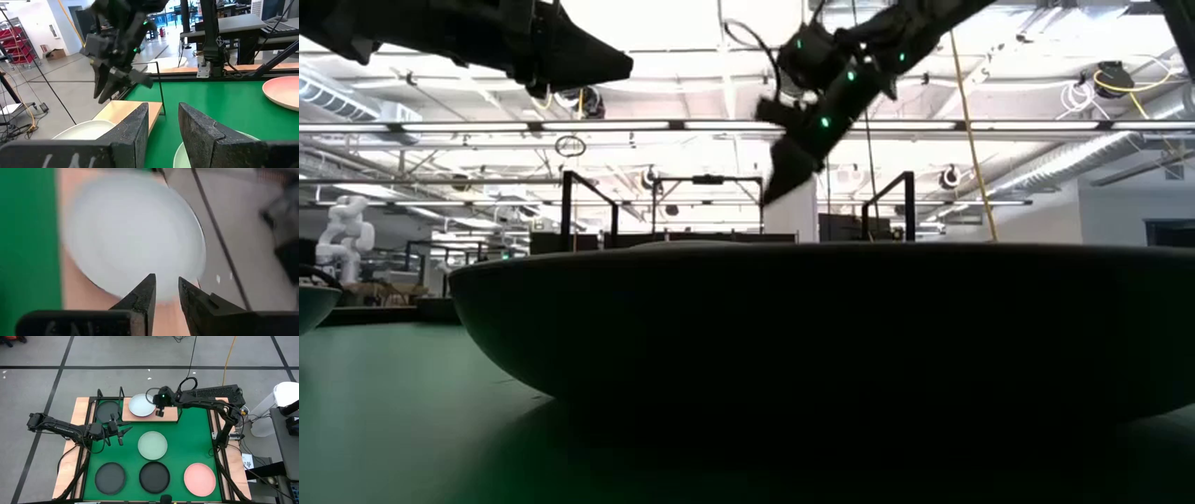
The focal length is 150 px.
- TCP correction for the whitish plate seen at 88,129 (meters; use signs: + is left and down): [+0.161, +0.171]
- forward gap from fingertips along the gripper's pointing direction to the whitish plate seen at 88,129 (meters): 0.211
